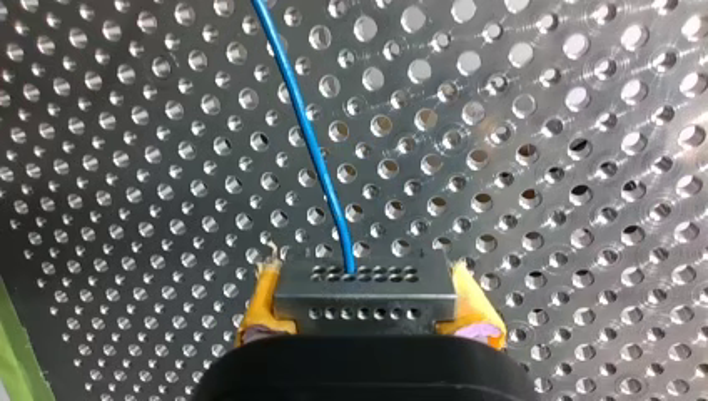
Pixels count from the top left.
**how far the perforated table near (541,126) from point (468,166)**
About 3.4 cm.

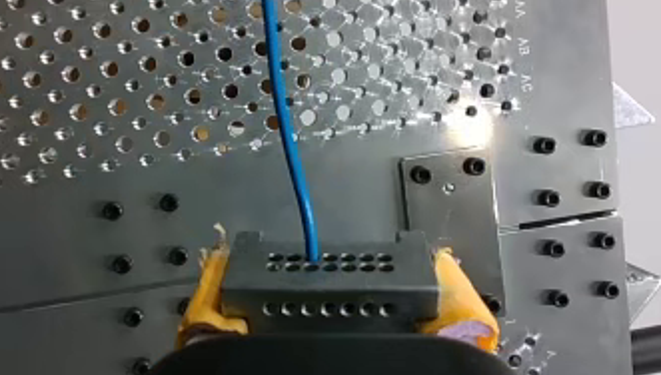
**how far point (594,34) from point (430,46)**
About 9.2 cm.

